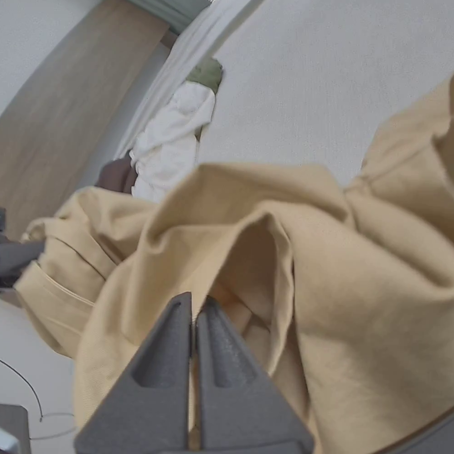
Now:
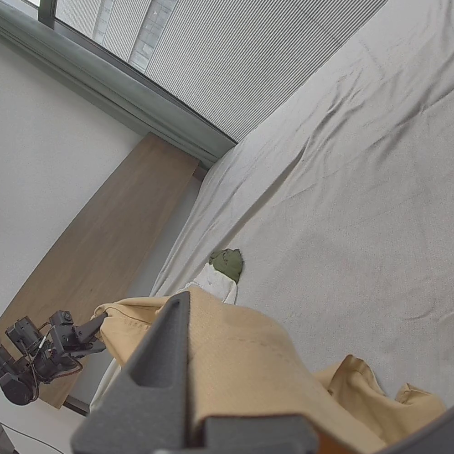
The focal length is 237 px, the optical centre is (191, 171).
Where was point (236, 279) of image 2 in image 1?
[215, 88]
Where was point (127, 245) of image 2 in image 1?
[86, 111]
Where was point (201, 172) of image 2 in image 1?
[171, 37]
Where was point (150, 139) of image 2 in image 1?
[113, 0]
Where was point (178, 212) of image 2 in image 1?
[146, 78]
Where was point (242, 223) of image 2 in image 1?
[221, 42]
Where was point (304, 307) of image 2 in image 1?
[332, 61]
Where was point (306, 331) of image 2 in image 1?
[346, 84]
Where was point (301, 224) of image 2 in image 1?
out of view
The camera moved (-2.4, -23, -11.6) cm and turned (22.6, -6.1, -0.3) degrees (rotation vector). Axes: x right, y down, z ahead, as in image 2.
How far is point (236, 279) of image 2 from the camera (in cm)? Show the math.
Same point in image 1: (215, 88)
Lens distortion: too large to triangulate
Depth by eye ≈ 51.2 cm
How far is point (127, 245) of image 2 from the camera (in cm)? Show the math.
Same point in image 1: (86, 111)
Lens distortion: too large to triangulate
Depth by eye ≈ 109.3 cm
